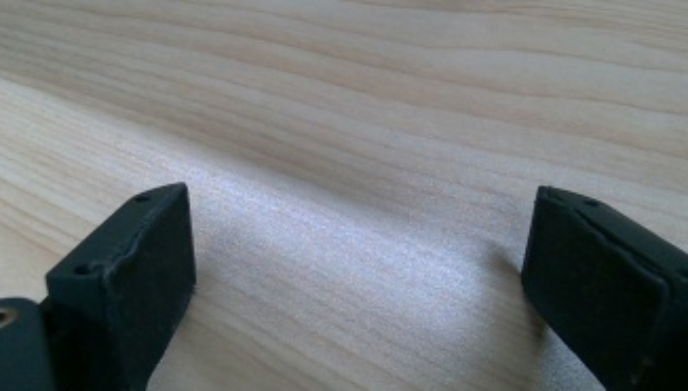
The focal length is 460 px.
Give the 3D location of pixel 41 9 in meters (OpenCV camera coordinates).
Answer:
(-0.096, -0.059, 0.140)

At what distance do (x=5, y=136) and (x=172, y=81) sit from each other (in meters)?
0.046

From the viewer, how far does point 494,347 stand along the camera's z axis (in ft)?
0.323

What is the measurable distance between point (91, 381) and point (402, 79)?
106 mm

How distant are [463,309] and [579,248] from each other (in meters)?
0.032

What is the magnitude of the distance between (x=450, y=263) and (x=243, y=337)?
49 mm

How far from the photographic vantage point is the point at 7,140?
0.117 m

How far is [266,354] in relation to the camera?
0.095m

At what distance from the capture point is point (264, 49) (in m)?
0.136

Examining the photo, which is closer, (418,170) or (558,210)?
(558,210)

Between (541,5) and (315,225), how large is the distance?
10.5 centimetres

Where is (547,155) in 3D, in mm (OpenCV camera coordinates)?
(53, -10, 122)

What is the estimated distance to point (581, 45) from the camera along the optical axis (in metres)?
0.142

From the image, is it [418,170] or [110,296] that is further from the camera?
[418,170]

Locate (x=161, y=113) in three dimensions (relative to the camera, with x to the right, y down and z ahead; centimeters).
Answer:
(-5.0, -2.3, 12.3)

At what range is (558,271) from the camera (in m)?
0.082

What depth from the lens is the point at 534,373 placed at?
9.6 cm

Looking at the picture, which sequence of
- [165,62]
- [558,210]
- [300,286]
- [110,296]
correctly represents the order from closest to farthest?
[110,296], [558,210], [300,286], [165,62]

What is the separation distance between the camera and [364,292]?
0.337 feet

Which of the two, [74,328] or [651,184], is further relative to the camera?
[651,184]

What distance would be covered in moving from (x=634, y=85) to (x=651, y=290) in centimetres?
9.3

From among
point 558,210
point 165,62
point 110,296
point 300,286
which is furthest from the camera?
point 165,62

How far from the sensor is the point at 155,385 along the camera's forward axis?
3.59 inches
